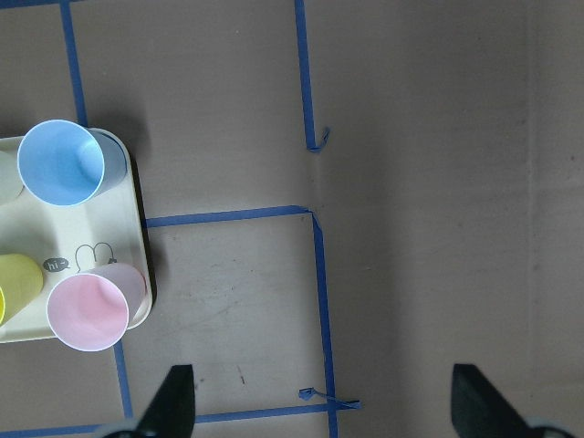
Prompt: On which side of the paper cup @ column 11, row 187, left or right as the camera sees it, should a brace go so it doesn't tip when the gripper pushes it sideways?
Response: left

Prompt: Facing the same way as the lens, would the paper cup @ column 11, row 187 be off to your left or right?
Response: left

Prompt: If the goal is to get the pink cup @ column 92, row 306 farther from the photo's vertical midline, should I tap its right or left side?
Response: right

